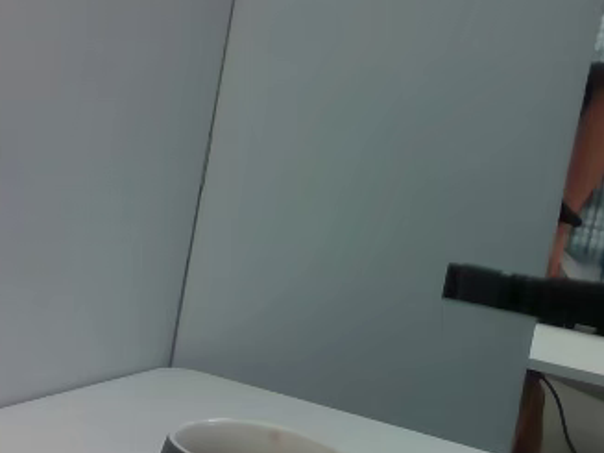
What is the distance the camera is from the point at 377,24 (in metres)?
1.02

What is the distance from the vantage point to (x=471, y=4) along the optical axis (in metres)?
1.05

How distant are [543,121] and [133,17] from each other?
460 mm

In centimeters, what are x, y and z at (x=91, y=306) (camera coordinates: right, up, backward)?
(-15.9, -6.0, -84.6)

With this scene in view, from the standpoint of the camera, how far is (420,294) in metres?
1.08

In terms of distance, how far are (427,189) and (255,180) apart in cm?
17.3

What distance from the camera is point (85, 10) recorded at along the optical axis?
0.76 m

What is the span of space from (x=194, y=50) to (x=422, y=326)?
357 mm

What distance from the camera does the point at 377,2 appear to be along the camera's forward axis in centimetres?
101.5

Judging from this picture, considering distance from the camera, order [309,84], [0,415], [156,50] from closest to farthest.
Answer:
[0,415] → [156,50] → [309,84]

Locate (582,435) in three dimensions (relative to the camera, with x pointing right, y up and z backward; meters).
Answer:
(0.478, -0.357, -1.925)

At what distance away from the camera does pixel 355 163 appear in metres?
1.03

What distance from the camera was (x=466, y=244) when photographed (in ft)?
3.57

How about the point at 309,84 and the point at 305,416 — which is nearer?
the point at 305,416

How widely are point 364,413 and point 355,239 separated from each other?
170mm

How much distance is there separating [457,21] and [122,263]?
1.305ft

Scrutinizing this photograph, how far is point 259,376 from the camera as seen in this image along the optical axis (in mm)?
1023

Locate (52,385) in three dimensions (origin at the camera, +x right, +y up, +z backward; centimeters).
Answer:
(-18.3, -11.7, -82.0)

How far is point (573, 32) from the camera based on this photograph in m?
1.10

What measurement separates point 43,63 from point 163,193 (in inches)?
8.00

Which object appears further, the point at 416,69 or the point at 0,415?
the point at 416,69

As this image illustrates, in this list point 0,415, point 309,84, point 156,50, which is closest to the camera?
point 0,415

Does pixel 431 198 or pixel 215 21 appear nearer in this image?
pixel 215 21
